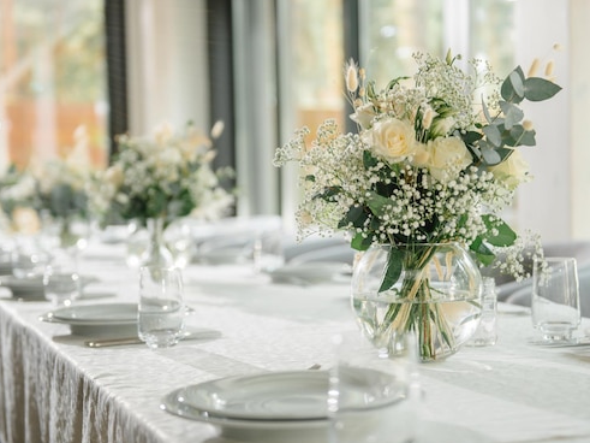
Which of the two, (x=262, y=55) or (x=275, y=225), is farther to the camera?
(x=262, y=55)

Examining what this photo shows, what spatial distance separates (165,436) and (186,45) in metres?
7.46

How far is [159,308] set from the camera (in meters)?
1.89

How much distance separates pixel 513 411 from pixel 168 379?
0.54 m

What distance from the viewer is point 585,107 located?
4255mm

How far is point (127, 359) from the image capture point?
175cm

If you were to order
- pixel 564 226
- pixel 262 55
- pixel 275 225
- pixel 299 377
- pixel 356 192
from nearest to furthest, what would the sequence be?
pixel 299 377, pixel 356 192, pixel 564 226, pixel 275 225, pixel 262 55

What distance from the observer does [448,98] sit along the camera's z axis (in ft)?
5.35

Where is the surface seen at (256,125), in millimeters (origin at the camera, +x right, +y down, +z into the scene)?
(-316, -785, 8234)

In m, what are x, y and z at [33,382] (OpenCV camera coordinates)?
(-0.57, 0.35, 2.17)

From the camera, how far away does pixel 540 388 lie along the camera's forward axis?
57.7 inches

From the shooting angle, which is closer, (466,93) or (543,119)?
(466,93)

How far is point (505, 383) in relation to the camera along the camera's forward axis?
1503 mm

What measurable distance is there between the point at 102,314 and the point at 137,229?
1289 millimetres

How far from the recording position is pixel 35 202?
4294 mm

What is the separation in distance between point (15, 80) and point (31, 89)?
0.16 meters

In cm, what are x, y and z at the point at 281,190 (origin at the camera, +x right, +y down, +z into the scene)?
(-10, -24, 772)

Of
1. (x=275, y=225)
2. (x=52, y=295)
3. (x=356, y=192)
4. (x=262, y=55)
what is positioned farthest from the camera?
(x=262, y=55)

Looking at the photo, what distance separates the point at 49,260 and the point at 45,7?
6.24 m

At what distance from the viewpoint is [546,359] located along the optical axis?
169 centimetres

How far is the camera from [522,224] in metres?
4.65

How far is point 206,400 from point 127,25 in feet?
26.5

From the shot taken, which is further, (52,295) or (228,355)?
(52,295)
